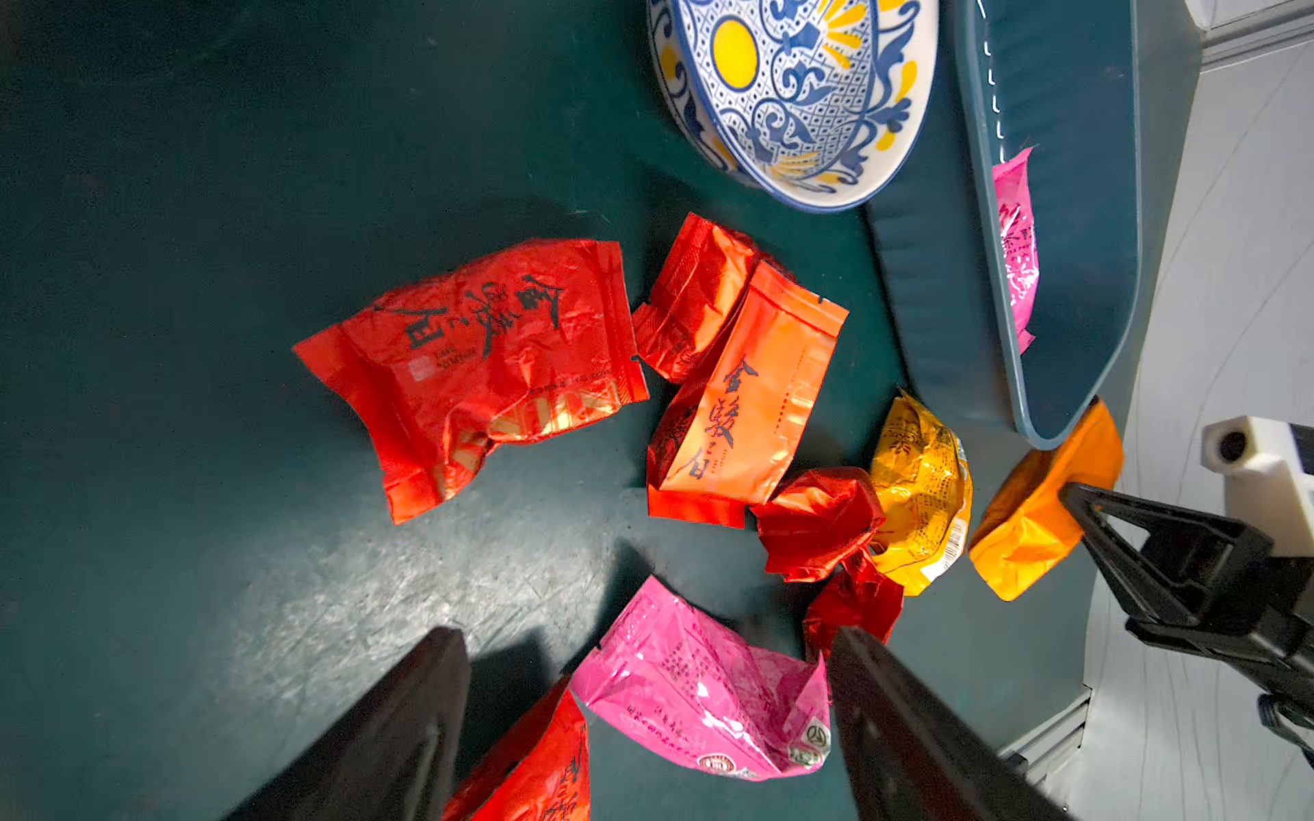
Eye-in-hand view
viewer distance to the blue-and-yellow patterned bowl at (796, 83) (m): 0.188
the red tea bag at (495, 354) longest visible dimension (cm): 8.3
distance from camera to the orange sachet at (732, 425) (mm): 174
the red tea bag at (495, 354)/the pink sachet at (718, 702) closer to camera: red tea bag
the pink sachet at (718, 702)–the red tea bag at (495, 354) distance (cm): 15.0
